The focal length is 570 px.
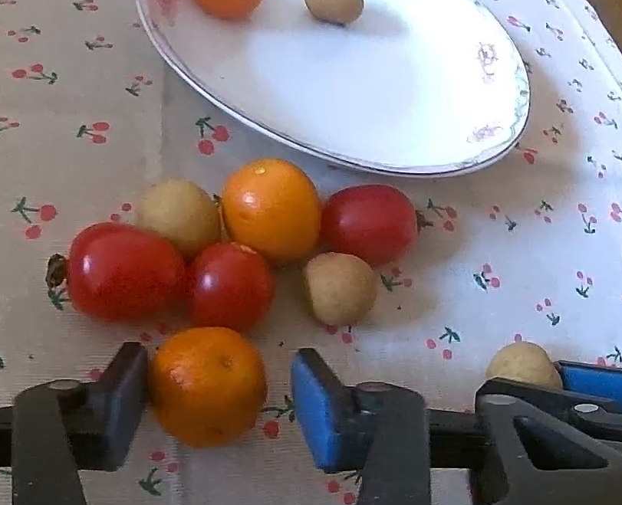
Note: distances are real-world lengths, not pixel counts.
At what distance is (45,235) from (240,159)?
0.266ft

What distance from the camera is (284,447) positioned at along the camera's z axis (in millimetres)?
170

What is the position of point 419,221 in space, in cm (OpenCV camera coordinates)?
(4.4, -1.2, 23.1)

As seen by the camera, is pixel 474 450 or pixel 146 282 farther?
pixel 146 282

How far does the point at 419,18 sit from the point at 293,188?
166 mm

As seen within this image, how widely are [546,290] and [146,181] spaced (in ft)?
0.57

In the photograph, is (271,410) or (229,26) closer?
(271,410)

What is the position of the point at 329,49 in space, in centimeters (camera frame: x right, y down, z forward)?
(1.1, -9.7, 26.4)

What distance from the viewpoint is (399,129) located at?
0.814 feet

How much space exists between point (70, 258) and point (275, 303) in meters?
0.07

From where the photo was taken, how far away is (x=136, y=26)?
0.24m

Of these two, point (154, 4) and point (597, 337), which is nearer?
point (154, 4)

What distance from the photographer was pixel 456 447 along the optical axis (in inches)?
3.82

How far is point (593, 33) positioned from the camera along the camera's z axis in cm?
38.2

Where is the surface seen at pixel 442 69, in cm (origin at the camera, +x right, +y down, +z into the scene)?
(6.9, -9.2, 28.0)

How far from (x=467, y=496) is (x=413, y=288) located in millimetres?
80

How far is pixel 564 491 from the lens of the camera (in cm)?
6.9

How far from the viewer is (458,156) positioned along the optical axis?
0.23m

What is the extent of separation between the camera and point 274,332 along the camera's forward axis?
0.19m

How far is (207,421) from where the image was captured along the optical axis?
0.14 m

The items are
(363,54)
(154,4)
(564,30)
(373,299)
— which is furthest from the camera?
(564,30)

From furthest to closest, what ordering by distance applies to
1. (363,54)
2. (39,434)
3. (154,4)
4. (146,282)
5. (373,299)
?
(363,54) → (154,4) → (373,299) → (146,282) → (39,434)
